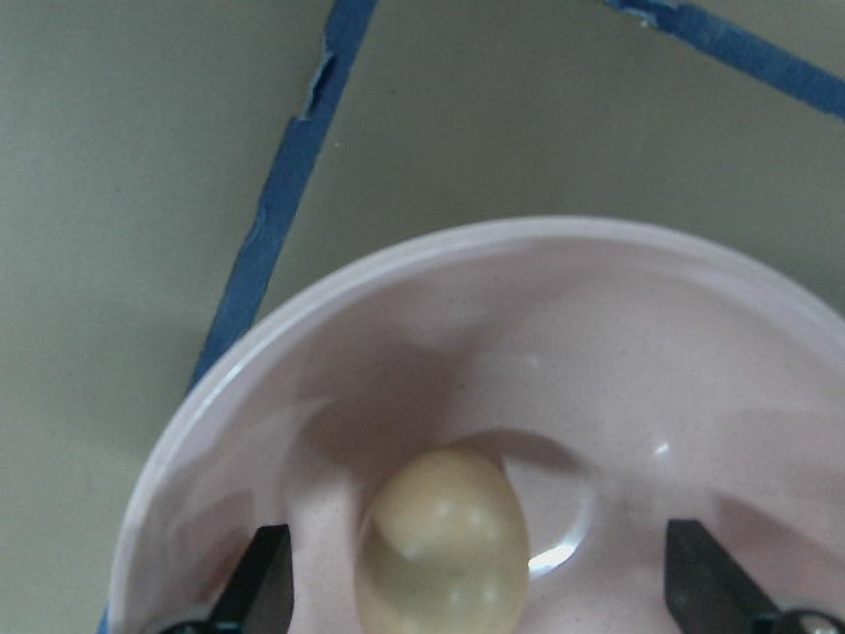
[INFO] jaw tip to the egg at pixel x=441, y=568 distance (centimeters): 1.3
